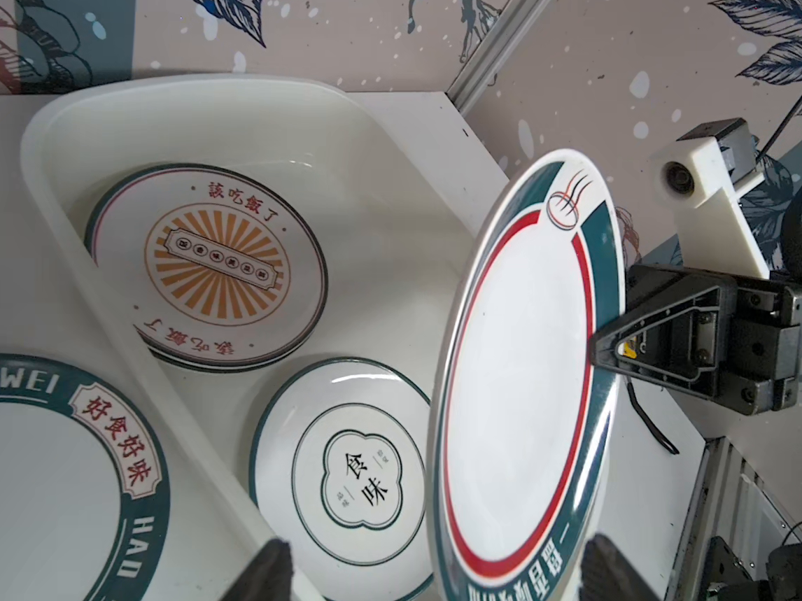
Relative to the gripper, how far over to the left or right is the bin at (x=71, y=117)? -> 23.8 centimetres left, roughly.
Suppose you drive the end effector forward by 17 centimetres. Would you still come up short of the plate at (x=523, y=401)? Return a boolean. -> False
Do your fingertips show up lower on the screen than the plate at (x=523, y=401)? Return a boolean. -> True.
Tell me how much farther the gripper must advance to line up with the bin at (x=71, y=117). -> Looks like 26.1 centimetres.
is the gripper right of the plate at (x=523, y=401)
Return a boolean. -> False
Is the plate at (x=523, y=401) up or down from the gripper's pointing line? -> It's down in the gripper's frame.
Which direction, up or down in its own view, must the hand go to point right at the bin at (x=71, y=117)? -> Shift up.
